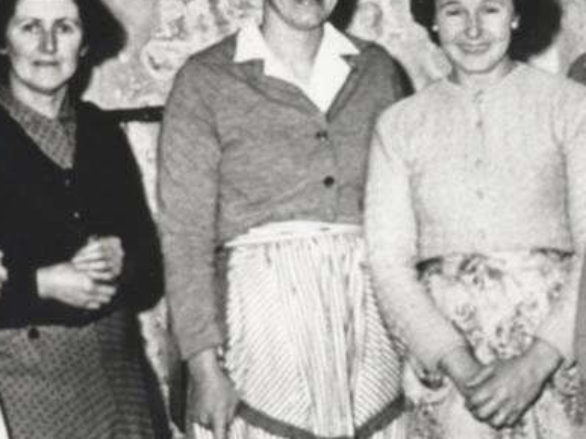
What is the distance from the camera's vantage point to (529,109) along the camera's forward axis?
2.11 metres

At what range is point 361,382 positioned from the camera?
2197 millimetres

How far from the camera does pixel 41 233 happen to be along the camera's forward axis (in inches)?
85.5

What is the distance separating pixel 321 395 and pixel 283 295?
19 cm

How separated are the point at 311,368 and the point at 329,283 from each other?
0.51 ft

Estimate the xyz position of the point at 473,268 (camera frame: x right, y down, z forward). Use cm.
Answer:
(32, 9, 210)

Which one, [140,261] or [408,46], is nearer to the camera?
[140,261]

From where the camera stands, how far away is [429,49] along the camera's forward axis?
2769 millimetres

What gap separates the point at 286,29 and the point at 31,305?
2.28 ft

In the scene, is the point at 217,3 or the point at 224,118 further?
the point at 217,3

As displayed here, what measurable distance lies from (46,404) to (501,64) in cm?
103

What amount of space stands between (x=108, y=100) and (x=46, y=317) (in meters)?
0.76

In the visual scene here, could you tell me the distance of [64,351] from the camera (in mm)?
2179

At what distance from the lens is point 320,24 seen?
2247 mm

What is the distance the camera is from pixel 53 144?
2.22 meters

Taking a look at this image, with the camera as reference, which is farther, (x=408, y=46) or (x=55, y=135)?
(x=408, y=46)

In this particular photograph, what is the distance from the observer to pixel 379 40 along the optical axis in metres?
2.80

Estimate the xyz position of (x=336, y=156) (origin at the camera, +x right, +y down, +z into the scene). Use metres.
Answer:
(0.08, -0.12, 2.20)

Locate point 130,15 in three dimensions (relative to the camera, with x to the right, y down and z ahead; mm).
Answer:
(-370, -465, 2685)

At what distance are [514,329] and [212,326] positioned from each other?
0.55 m

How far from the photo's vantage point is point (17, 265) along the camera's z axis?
2.13 metres
